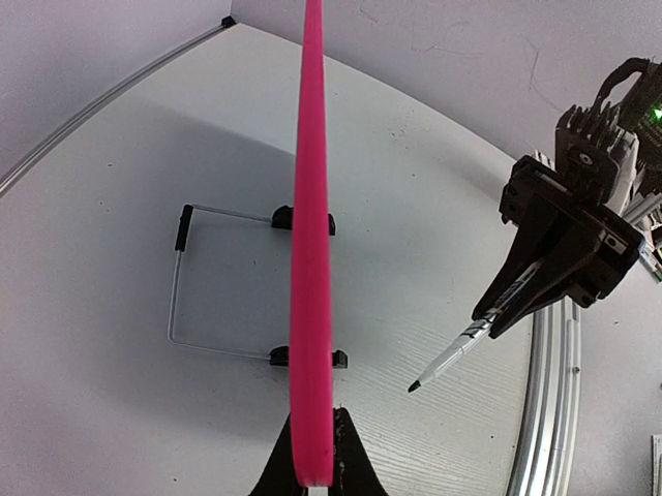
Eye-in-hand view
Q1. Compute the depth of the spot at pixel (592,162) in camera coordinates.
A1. About 4.7 inches.

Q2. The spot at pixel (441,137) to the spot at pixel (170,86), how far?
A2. About 18.9 inches.

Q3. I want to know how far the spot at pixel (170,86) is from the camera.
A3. About 19.5 inches.

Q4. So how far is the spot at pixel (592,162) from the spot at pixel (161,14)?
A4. About 26.1 inches.

